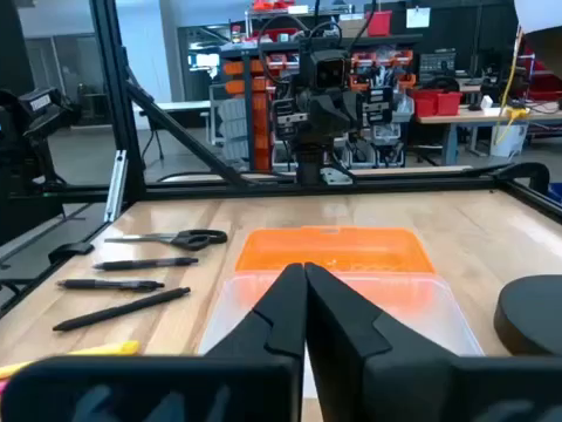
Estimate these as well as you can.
[request] how far away is the spot at (416, 253) from the camera in this shot
[reply] 0.47 metres.
[request] Distance from camera: which is greater, the spot at (21, 243) or the spot at (72, 220)?
[reply] The spot at (72, 220).
[request] Is it the spot at (233, 55) or the spot at (14, 310) that's closer to the camera?
[reply] The spot at (14, 310).
[request] In this picture, how far from the camera is the spot at (40, 203)?
[reply] 0.80 metres.
[request] camera to the spot at (251, 126) distance pls
[reply] 2.67 metres.
[request] dist the spot at (72, 220) to the spot at (14, 310)?
[reply] 2.97 metres.
[request] How much is the distance from the spot at (416, 253) to the spot at (40, 203)?
[reply] 0.78 metres.
